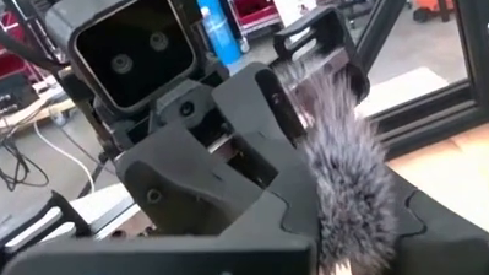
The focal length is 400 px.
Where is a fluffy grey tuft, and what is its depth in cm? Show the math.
Pixel: (347, 179)
Edge pixels: (315, 179), (386, 168)
Span in pixels = sqrt((386 - 315)^2 + (179 - 168)^2) = 72 px
True span ≈ 1.5 cm
Distance = focal length * true span / span in pixels = 400 * 1.5 / 72 = 8.3 cm
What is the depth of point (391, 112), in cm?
48.2
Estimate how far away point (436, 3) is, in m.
3.158
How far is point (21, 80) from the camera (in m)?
1.783
